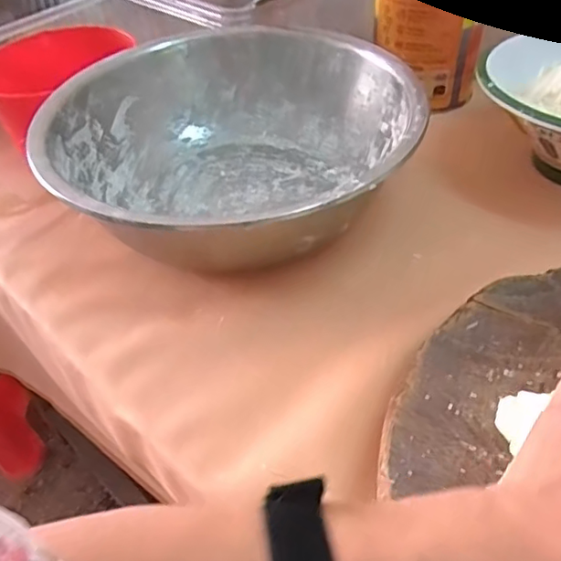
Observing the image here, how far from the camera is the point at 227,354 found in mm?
434

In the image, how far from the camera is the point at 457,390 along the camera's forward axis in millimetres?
351

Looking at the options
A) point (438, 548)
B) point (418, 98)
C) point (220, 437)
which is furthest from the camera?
point (418, 98)

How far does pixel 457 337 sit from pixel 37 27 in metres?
0.60

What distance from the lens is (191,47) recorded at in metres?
0.62

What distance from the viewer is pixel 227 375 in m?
0.42

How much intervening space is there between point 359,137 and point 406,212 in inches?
4.40

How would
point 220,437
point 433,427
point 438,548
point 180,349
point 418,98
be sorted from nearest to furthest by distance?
point 438,548
point 433,427
point 220,437
point 180,349
point 418,98

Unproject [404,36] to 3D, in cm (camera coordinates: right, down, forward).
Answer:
(13.8, -27.3, 63.3)

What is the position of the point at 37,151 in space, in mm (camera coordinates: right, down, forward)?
(-200, -106, 466)

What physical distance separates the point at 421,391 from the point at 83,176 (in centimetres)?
37.7

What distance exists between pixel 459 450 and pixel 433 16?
48.5cm

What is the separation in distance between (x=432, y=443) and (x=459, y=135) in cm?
43.3

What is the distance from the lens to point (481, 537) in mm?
187

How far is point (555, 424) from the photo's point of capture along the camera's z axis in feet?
0.75

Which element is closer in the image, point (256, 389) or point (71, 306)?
point (256, 389)

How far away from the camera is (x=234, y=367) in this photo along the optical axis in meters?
0.42

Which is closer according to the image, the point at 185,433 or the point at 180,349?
the point at 185,433

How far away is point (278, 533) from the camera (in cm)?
19.2

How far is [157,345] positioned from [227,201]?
0.628 feet

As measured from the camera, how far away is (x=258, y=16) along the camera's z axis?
2.261 ft

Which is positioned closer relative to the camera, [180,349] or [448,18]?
[180,349]

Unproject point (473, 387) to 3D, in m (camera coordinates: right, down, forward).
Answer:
(0.120, 0.067, 0.352)
